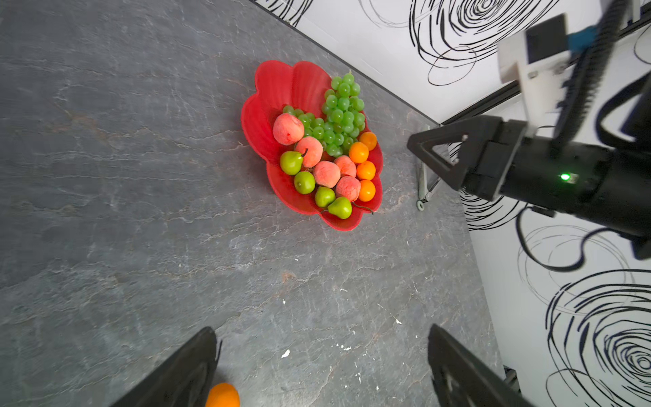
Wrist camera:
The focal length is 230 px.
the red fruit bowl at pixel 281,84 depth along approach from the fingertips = 313 millimetres
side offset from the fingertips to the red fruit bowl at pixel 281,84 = 60 millimetres to the left
